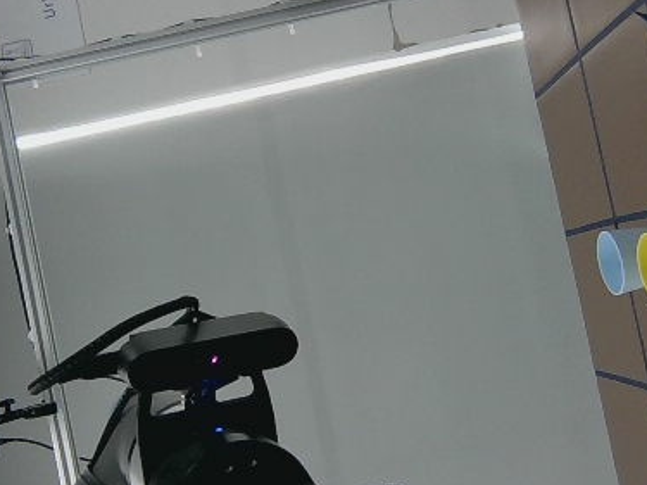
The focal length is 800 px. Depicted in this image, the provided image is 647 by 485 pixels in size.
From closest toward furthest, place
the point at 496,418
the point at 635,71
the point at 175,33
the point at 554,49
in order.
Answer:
the point at 635,71 → the point at 554,49 → the point at 175,33 → the point at 496,418

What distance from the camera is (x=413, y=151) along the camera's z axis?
8.662 ft

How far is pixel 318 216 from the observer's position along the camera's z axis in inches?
103.66

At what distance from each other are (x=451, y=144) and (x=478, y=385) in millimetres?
788

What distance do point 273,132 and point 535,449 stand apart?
4.379 ft

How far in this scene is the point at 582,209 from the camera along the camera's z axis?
127.5cm

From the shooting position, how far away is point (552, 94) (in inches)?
51.42

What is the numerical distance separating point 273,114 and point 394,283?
681 mm

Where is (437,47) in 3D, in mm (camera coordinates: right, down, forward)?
(369, -634, 2656)

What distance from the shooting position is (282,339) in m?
0.409

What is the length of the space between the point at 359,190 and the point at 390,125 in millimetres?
236

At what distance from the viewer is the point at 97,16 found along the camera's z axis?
2.665 meters

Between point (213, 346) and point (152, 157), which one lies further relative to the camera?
point (152, 157)

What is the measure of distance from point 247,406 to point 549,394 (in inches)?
92.78

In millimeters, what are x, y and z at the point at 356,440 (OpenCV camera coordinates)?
(106, 646, 2598)

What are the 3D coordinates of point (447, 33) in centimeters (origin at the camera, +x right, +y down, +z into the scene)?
(40.2, -67.8, 265.6)

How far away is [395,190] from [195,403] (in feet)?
7.433

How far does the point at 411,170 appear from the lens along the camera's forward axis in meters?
2.638

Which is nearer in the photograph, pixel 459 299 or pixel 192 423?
pixel 192 423

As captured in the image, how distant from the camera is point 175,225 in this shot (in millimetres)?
2635

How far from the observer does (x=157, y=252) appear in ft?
8.633

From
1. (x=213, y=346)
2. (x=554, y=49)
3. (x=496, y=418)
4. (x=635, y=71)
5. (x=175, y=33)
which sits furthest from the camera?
(x=496, y=418)

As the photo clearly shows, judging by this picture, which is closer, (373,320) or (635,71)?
(635,71)
